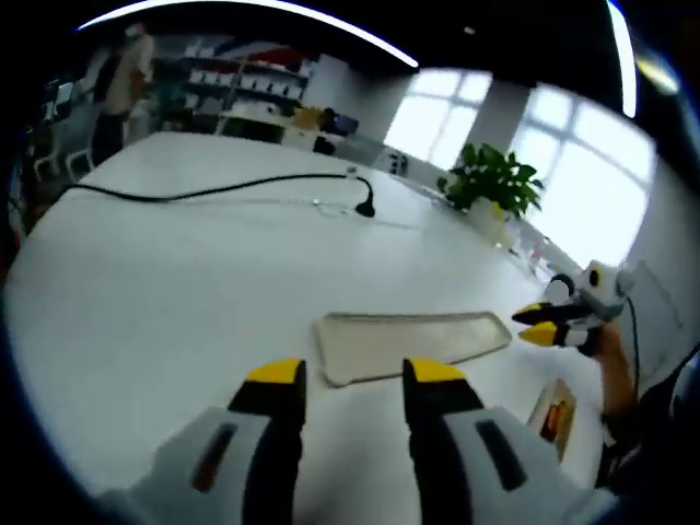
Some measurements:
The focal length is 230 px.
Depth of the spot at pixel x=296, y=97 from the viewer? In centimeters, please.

353.9 centimeters.

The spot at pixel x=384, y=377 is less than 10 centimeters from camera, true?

Nope.

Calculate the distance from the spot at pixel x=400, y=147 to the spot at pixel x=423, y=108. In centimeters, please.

79.2 centimeters.

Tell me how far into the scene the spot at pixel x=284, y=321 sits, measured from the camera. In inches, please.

5.9 inches.

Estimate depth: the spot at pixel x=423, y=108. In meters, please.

2.978 meters.

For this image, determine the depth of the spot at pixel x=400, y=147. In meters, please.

3.425 meters.

